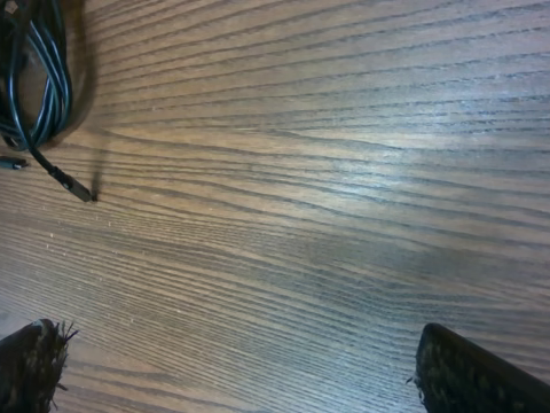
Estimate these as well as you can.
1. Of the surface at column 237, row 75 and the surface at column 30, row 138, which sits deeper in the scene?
surface at column 30, row 138
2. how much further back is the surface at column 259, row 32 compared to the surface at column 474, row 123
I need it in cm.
3.4
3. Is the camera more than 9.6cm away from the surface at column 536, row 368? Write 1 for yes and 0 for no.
1
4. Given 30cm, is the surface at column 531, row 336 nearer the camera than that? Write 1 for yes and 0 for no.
1
